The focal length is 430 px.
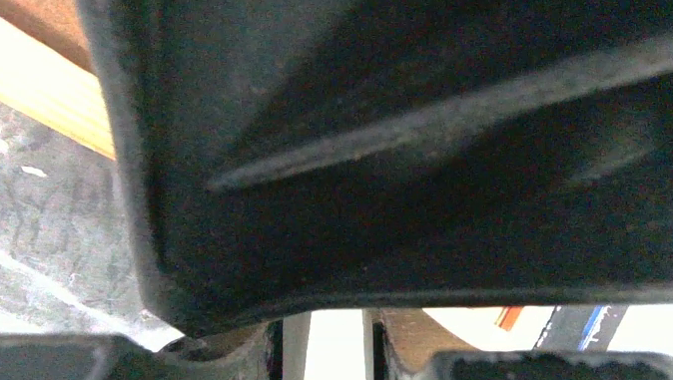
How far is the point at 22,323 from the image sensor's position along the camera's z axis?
0.113 metres

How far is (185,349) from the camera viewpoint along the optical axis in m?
0.067

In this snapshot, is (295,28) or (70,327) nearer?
(295,28)

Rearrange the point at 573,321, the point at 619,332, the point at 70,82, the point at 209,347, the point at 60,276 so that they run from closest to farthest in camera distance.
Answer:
the point at 209,347
the point at 70,82
the point at 60,276
the point at 573,321
the point at 619,332

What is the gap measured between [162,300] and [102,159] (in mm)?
67

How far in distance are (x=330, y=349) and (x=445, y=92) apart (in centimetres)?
15.9

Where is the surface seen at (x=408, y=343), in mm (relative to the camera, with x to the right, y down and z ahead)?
(13, 27, 73)

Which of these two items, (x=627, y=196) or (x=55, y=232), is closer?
(x=627, y=196)

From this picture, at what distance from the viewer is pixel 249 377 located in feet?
0.198

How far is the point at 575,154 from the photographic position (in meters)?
0.040

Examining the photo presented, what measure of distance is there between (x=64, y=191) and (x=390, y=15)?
0.107m

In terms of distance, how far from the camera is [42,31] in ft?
0.317

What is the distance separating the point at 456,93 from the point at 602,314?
14.45 inches

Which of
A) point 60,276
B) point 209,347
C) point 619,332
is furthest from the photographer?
point 619,332

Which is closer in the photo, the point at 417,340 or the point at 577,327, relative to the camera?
the point at 417,340

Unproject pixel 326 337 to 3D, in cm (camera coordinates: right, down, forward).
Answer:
(-0.4, 6.0, 17.4)

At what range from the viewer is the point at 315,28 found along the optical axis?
0.115ft

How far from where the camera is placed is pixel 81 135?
0.104 meters

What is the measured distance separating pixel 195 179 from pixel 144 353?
18 millimetres

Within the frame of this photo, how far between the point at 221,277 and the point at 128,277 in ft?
0.270

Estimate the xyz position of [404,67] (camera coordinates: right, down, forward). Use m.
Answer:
(0.006, -0.011, 0.038)

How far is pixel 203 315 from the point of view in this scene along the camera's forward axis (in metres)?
0.064

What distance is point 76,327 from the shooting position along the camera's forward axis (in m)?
0.120
